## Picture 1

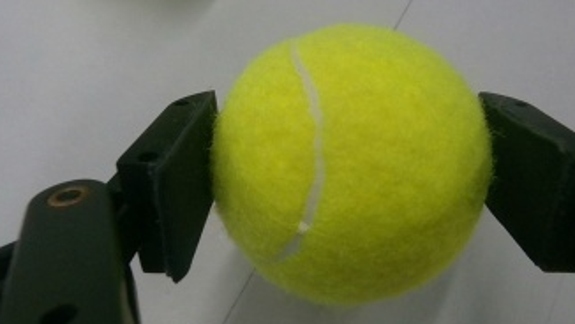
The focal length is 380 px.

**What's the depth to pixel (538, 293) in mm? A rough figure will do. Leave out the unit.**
120

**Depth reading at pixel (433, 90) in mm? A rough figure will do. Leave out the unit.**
81

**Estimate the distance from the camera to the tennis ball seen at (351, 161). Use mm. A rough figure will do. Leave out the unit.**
76

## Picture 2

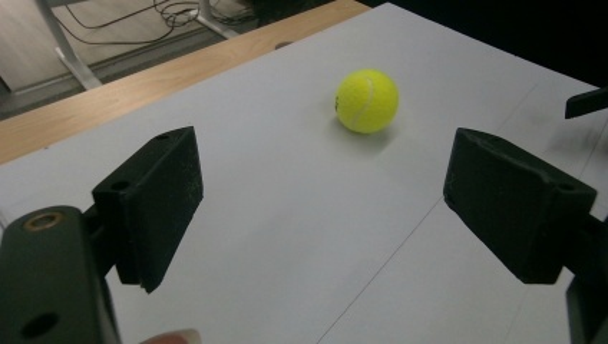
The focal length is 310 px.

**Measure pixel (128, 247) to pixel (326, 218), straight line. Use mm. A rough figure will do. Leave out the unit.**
208

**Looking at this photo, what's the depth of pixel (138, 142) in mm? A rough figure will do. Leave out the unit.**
313

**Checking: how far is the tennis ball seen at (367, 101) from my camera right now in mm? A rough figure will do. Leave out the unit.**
303

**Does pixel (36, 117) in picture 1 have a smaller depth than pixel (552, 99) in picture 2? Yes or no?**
yes

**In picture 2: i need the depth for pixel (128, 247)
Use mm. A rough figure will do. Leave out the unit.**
70

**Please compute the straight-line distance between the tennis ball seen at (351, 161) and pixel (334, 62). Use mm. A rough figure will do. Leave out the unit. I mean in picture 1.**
23

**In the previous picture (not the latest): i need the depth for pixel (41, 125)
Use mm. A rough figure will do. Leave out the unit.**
151

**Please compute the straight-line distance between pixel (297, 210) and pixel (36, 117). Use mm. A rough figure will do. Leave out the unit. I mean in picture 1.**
124

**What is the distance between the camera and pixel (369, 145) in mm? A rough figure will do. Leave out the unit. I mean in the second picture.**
334

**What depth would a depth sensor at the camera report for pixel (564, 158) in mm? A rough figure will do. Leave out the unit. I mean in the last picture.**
349

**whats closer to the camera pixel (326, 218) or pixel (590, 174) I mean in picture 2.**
pixel (326, 218)

